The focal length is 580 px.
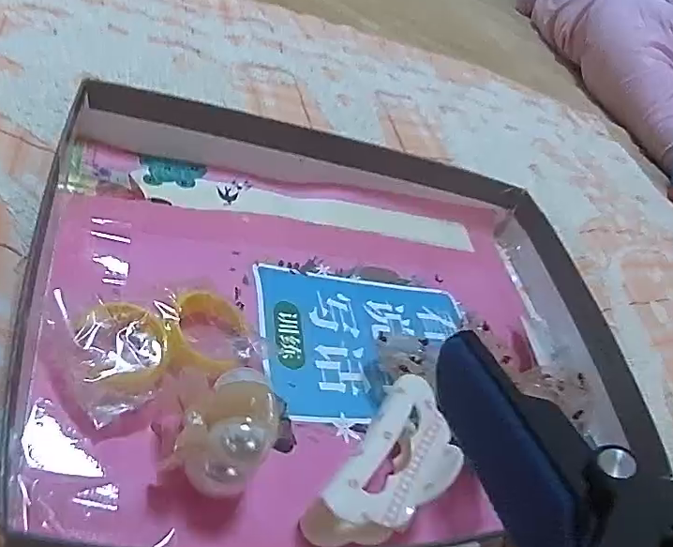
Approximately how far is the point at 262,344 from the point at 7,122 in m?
0.180

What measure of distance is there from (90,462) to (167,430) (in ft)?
0.103

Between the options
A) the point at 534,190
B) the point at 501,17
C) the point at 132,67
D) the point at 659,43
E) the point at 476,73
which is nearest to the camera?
the point at 132,67

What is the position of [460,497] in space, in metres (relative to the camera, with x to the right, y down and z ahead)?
(0.057, 0.097, 0.234)

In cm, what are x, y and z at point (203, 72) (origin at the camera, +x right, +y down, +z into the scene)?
(-9.3, -14.3, 38.8)

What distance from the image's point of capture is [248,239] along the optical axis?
0.954ft

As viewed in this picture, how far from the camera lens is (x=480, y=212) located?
1.300ft

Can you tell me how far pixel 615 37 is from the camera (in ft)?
2.842

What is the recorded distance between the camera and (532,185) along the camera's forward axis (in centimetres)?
48.7

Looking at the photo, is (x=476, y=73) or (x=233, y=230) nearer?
(x=233, y=230)

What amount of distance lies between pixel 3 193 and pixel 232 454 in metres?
0.165

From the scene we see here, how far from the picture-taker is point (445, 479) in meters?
0.203

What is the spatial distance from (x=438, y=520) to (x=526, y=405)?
15.0cm

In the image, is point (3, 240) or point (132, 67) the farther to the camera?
point (132, 67)

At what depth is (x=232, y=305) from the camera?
24.4cm

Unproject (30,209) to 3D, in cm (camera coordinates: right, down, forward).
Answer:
(-13.8, -2.7, 23.6)

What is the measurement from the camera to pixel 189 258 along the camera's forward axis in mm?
264

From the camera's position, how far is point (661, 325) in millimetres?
435

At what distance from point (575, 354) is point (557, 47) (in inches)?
37.62

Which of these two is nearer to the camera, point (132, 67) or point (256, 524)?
point (256, 524)

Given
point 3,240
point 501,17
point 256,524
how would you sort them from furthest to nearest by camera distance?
point 501,17, point 3,240, point 256,524

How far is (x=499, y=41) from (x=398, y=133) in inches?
23.50

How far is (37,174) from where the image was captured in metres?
0.252
